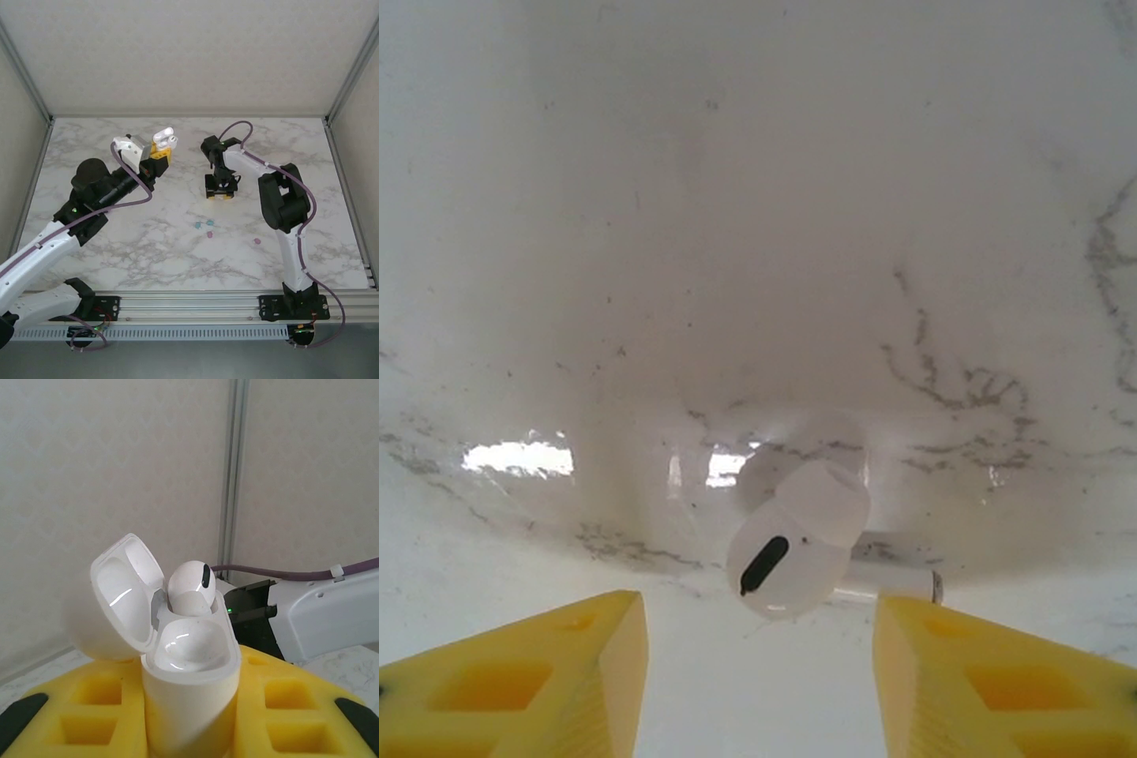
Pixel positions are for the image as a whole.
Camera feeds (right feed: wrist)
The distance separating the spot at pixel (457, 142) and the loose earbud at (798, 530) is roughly 6 centimeters.
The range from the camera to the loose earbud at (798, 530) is 9 centimeters.
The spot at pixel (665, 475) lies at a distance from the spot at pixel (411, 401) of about 4 centimeters.
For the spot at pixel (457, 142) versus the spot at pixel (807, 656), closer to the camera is the spot at pixel (457, 142).
